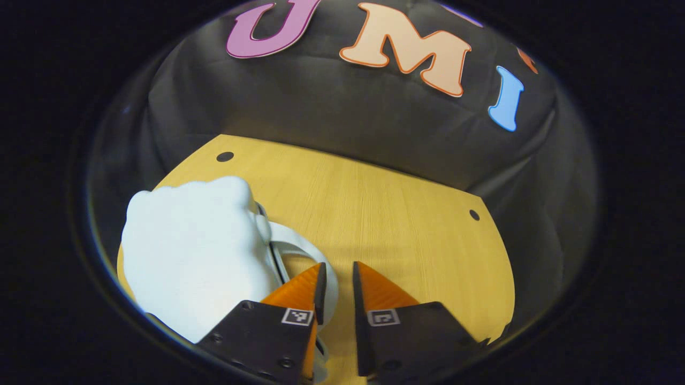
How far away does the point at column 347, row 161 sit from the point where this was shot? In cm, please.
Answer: Approximately 51.7 cm
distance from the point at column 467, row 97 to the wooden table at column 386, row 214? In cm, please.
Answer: Approximately 43.2 cm
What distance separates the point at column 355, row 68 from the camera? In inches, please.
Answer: Approximately 11.4 in
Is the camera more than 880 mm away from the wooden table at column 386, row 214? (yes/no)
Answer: No
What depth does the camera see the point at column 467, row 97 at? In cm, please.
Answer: Approximately 29.0 cm
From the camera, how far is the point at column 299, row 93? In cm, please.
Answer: Approximately 35.4 cm
